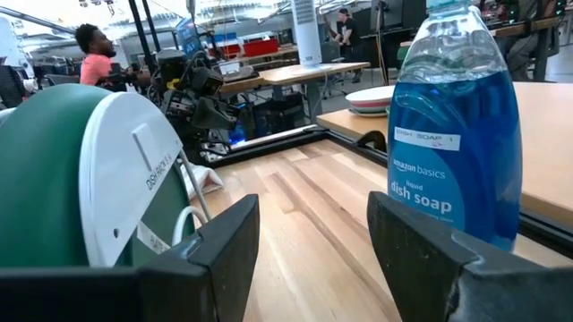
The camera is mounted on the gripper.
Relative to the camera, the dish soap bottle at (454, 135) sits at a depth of 212 mm.
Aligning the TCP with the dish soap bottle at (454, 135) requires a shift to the right.
